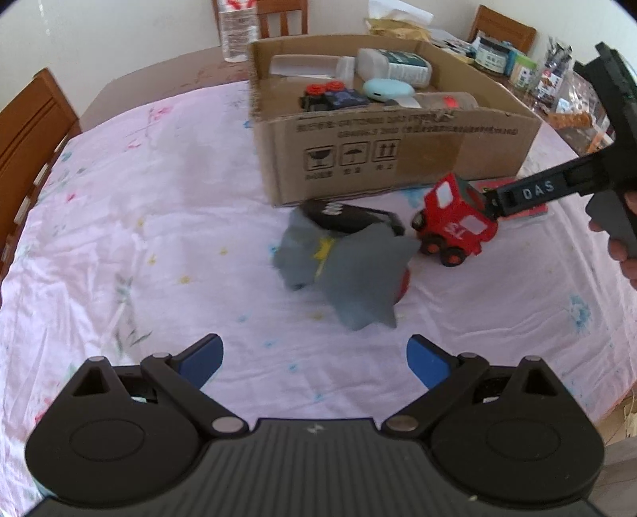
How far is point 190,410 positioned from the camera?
0.210 feet

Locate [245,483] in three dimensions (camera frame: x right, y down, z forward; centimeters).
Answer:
(-1.3, 4.0, 4.2)

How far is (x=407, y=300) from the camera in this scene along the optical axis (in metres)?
0.179

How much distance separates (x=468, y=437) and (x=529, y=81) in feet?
2.249

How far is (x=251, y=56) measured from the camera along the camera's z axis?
0.245 meters

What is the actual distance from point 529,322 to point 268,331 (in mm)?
179

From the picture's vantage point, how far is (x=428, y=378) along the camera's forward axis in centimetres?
10.8

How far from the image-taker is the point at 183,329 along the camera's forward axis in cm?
16.6

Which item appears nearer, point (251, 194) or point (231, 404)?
point (231, 404)

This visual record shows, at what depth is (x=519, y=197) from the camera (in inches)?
5.71

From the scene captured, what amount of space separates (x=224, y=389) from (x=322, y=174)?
15.1 cm

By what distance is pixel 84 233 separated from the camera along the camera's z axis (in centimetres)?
20.6

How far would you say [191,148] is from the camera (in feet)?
0.863

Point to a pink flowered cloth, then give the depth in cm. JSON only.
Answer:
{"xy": [139, 198], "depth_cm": 22.4}

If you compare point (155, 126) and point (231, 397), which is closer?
point (231, 397)

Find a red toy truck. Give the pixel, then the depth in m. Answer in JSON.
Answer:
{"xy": [454, 222], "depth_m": 0.158}

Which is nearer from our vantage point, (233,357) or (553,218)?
(233,357)

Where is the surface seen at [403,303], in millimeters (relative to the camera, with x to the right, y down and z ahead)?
(55, 23, 178)

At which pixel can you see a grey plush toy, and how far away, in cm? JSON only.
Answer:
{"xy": [342, 271], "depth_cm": 14.7}

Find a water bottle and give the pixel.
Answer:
[235,28]

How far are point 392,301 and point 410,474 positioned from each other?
10.9cm
